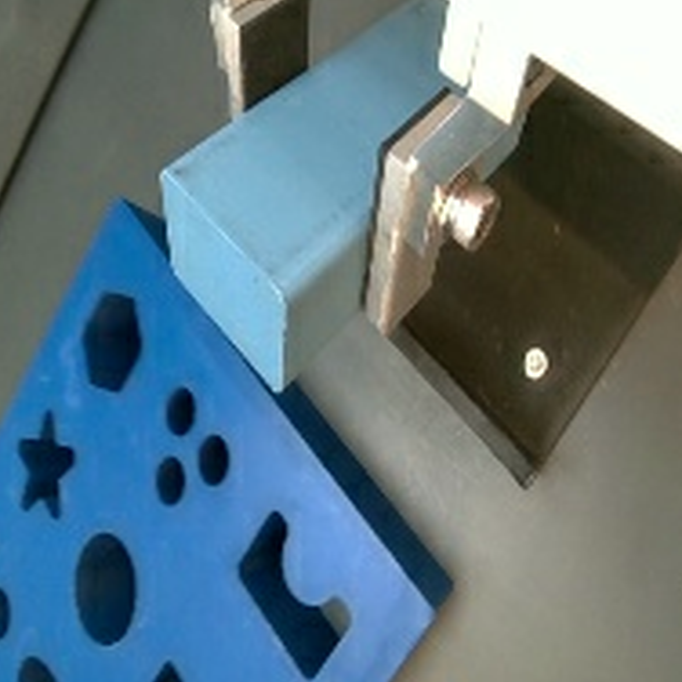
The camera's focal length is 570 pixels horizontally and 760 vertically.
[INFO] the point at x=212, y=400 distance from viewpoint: 27.3 centimetres
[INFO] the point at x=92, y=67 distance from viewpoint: 38.7 centimetres
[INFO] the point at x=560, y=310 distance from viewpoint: 26.4 centimetres
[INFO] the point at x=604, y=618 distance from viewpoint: 25.4 centimetres
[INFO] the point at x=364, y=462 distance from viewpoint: 29.6 centimetres
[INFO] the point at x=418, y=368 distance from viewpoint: 23.3 centimetres
